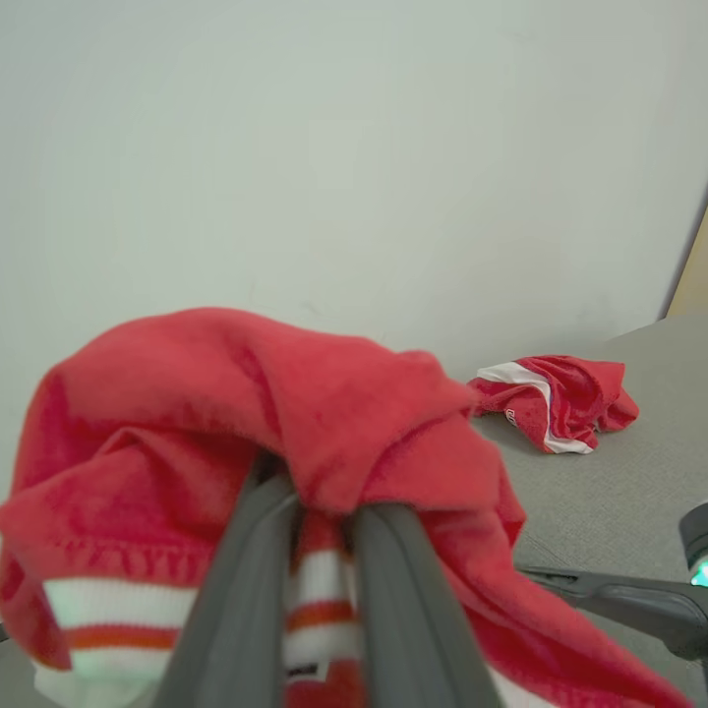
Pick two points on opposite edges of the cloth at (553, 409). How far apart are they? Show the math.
Actual span ≈ 12.1 cm
Opposite edges: (553, 356), (553, 452)
Apparent span = 452 − 356 = 96 px
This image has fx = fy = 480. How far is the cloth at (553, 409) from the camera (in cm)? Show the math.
Distance = focal length × actual span ÷ apparent span = 480 × 12.1 ÷ 96 = 60.5 cm
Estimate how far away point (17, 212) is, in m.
0.516
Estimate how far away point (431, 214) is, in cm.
84.3
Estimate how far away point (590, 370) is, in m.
0.560
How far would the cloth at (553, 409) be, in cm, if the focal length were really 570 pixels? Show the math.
Distance = focal length × actual span ÷ apparent span = 570 × 12.1 ÷ 96 = 71.8 cm
